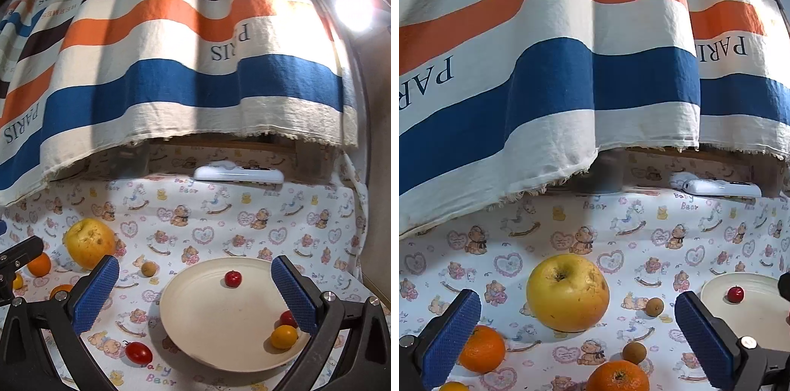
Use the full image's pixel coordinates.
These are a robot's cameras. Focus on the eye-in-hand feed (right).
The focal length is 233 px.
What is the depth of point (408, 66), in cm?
16.2
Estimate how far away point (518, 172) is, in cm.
16.7
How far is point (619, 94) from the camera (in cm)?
21.3
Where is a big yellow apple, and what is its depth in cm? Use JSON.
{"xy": [568, 293], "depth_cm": 21.5}
